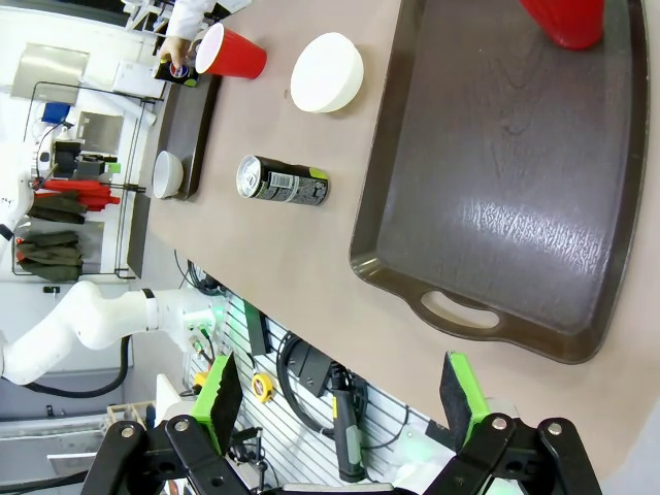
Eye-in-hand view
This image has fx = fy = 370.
1. Please tell me how long the can at <269, 179> is. In millimeters, please. Format: JSON
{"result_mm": 119}
2. Which is the more faraway one, the red cup at <225, 54> or the white bowl at <328, 71>? Format: JSON
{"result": "red cup"}
3. Hey, how wide's the can at <269, 179> (millimeters)? Format: JSON
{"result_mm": 47}
4. Along the viewing direction, how far away is the can at <269, 179> (millimeters)? Format: JSON
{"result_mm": 428}
